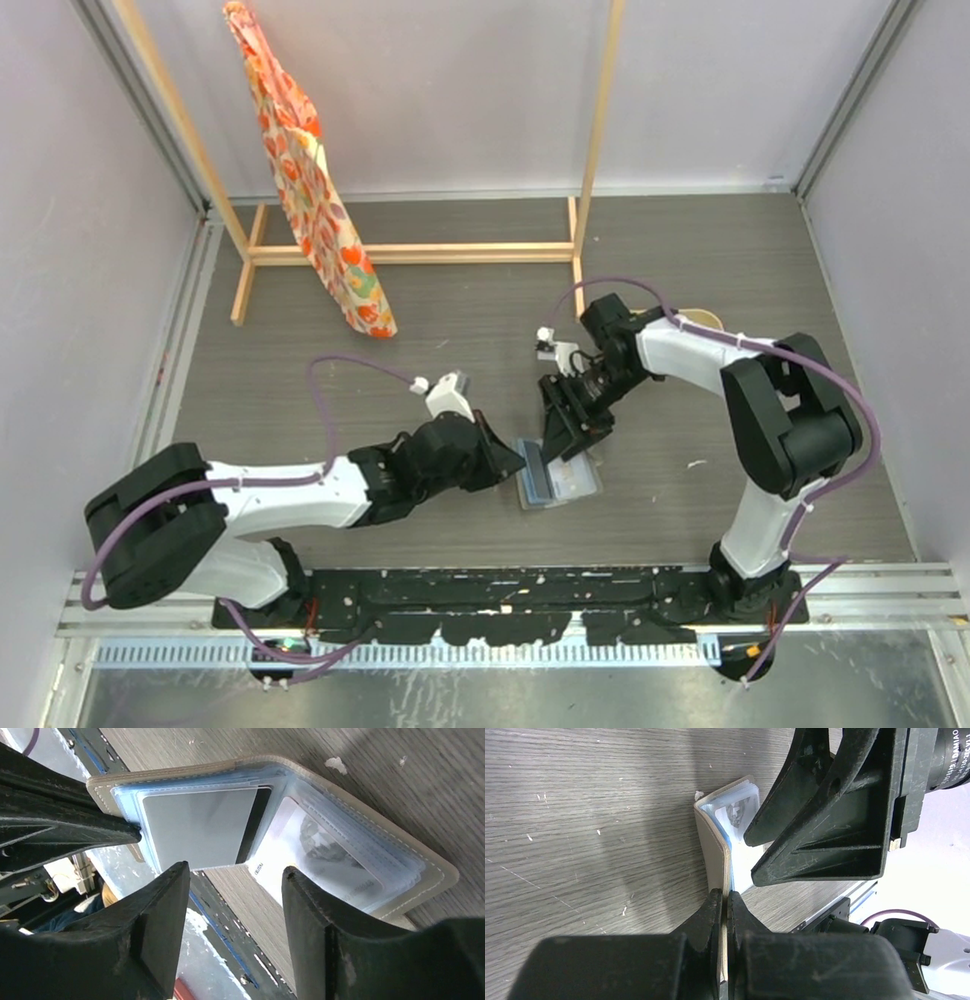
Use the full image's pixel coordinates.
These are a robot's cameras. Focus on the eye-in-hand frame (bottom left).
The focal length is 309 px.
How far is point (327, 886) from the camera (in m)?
0.164
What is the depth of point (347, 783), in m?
0.130
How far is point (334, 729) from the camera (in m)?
0.122
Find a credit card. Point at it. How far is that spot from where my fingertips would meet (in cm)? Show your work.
Where the fingertips would meet: at (234, 870), depth ≈ 14.9 cm
Credit card: at (198, 828), depth ≈ 14.9 cm
Ahead = object depth − fingertip depth = 14.9 − 14.9 = 0.0 cm
Right of the fingertips ≈ -1.7 cm
Down from the fingertips ≈ -2.0 cm
Straight-line distance = √(ahead² + right² + down²) = √(0.0² + (-1.7)² + (-2.0)²) = 2.6 cm
